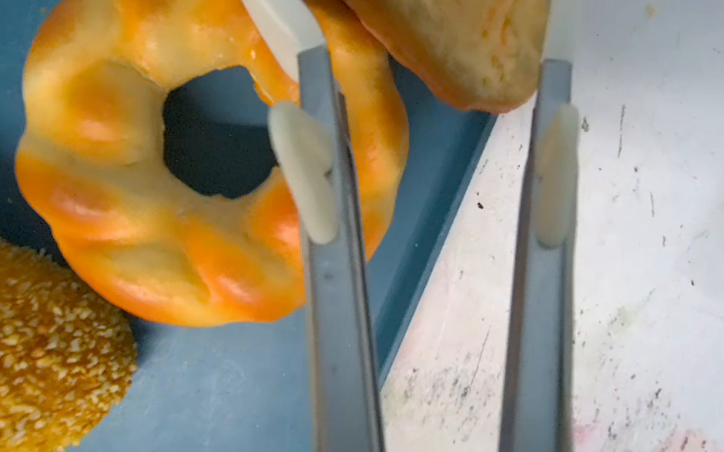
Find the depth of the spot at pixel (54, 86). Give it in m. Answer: 0.149 meters
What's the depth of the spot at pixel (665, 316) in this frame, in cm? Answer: 20.5 centimeters
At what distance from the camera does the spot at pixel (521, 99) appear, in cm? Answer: 12.9 centimeters
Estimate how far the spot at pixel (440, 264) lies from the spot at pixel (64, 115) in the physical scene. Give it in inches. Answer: 5.0 inches
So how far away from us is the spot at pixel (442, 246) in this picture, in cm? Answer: 19.6 centimeters
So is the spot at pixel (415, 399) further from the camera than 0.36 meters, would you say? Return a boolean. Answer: false
